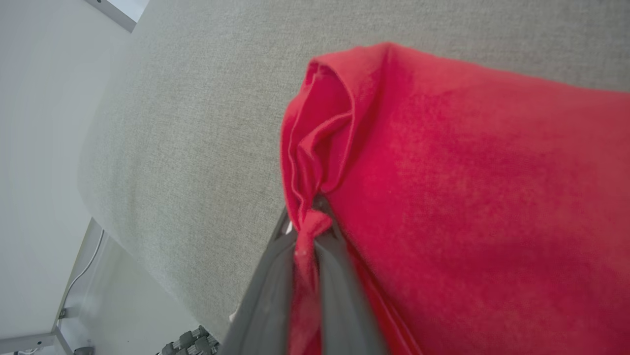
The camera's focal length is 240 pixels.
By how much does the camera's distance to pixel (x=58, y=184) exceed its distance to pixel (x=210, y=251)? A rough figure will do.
by 70 cm

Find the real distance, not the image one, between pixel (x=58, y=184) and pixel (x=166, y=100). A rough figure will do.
About 105 cm apart.

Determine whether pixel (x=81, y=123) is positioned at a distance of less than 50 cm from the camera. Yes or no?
no

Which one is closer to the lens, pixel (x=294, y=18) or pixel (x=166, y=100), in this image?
The closer one is pixel (x=294, y=18).

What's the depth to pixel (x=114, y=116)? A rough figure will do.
It's 34 cm away.

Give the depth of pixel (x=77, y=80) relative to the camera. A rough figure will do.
About 89 cm.

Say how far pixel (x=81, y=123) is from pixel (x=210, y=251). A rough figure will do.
It's about 119 cm.

